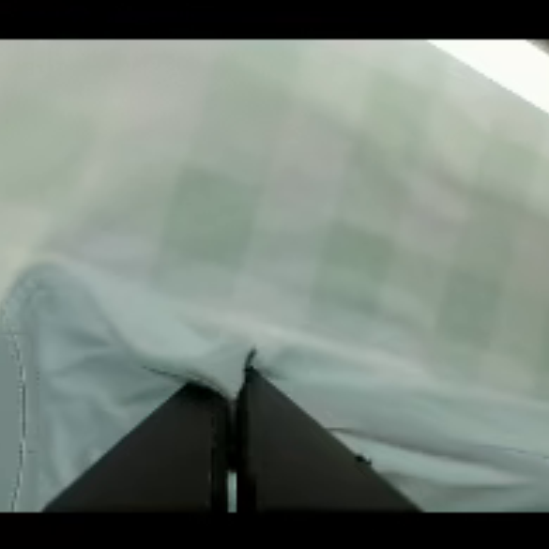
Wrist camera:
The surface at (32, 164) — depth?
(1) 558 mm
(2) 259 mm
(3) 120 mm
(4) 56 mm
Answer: 2
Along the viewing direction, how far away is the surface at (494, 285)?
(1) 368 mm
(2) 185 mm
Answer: 1
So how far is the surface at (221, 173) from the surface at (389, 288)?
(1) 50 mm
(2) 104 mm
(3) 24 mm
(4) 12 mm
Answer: 2
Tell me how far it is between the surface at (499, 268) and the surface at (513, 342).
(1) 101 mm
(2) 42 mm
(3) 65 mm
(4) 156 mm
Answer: 2
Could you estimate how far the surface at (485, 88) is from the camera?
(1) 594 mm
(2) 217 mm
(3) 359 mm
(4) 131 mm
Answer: 3
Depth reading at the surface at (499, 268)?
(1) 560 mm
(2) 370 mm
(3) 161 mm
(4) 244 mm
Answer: 2
